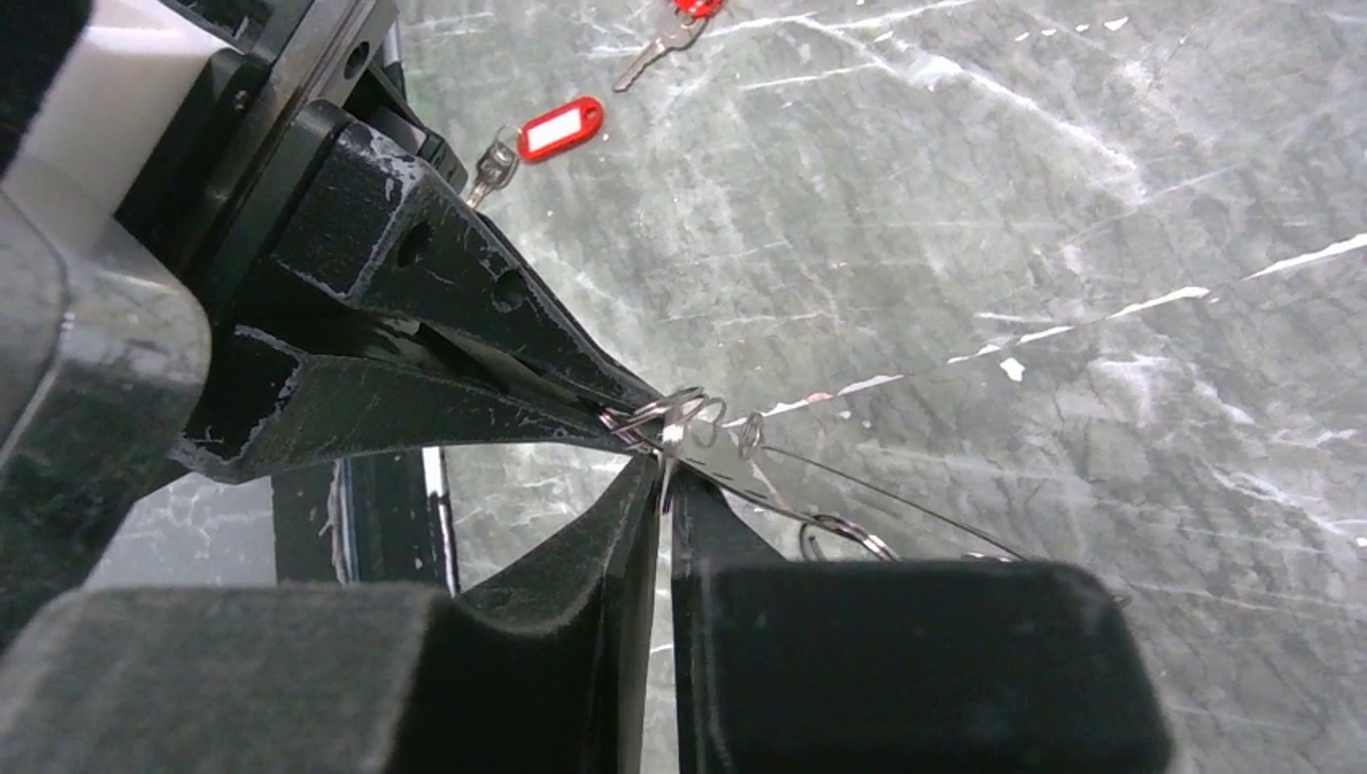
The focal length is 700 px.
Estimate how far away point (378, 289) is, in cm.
10.2
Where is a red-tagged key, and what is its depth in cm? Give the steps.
Position in the image: (553, 133)
Endpoints: (520, 149), (603, 109)
Apparent span = sqrt((603 - 520)^2 + (149 - 109)^2) = 92 px
True span ≈ 4.7 cm
Depth = focal length * true span / apparent span = 700 * 4.7 / 92 = 35.8 cm
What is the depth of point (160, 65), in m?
0.081
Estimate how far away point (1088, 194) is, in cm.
24.2
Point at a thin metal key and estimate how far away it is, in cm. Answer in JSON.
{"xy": [671, 36], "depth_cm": 32.3}
